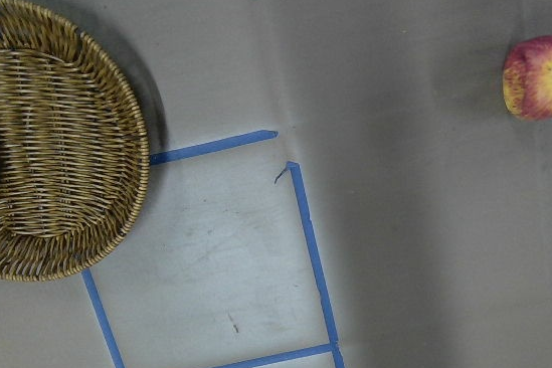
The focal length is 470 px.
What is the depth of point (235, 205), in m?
0.461
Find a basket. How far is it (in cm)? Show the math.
Location: (81, 145)
Endpoints: (69, 21), (69, 274)
Span in pixels = 274 - 21 = 253 px
Actual span ≈ 22.2 cm
Depth = focal length × actual span / span in pixels = 470 × 22.2 / 253 = 41.2 cm
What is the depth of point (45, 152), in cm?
43.8
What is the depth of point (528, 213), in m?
0.469
